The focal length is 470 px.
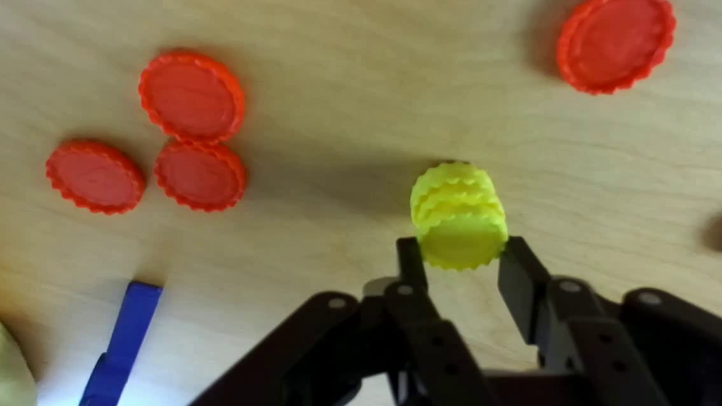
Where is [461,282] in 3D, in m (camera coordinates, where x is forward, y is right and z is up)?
(0.219, 0.048, -0.038)

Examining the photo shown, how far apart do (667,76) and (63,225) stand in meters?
0.234

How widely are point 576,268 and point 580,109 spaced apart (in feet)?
0.283

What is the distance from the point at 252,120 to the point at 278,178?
0.086 ft

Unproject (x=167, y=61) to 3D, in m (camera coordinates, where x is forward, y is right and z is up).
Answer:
(0.143, -0.058, 0.042)

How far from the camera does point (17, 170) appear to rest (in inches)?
7.09

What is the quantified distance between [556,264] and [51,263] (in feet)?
0.755

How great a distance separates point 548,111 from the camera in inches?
6.12

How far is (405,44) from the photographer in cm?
14.2

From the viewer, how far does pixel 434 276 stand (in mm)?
217

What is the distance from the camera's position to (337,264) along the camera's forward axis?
21.3 centimetres

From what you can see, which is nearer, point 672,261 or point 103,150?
point 103,150

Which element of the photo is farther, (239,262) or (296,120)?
(239,262)

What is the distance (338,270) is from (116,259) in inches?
3.95

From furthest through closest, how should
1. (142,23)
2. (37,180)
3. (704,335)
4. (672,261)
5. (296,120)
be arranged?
(672,261) > (37,180) > (296,120) > (142,23) > (704,335)

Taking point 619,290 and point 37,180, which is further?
point 619,290

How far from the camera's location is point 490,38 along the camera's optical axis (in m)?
0.139

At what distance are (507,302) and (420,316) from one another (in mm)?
62

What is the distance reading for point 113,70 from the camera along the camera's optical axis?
0.151 meters

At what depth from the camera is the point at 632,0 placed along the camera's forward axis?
12.5cm

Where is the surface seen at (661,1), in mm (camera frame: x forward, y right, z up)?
(124, 82, 55)

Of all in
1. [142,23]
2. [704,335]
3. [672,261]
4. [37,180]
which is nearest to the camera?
[704,335]

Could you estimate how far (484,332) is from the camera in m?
0.248
